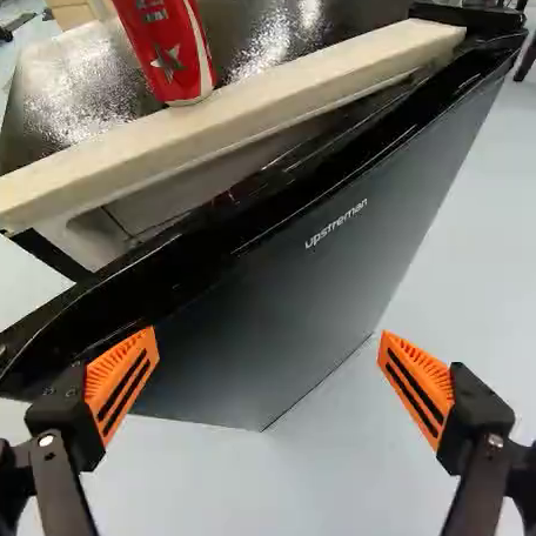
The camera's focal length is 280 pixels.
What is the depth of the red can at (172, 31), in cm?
20.9
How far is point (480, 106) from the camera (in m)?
0.276
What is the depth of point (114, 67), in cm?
30.6
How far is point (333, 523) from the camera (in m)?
0.682
